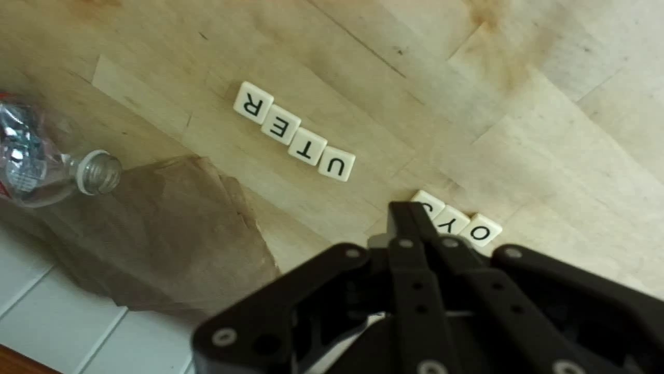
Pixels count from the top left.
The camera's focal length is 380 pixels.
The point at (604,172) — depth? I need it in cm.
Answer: The point at (604,172) sits about 20.0 cm away.
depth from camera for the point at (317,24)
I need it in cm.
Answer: It's roughly 18.4 cm from the lens.
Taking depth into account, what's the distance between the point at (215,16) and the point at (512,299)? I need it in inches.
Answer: Roughly 7.2 in in a straight line.
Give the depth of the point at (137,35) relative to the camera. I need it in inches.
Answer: I'd say 8.1 in.
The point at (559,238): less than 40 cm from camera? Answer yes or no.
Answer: yes
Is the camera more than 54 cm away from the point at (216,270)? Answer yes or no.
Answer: no
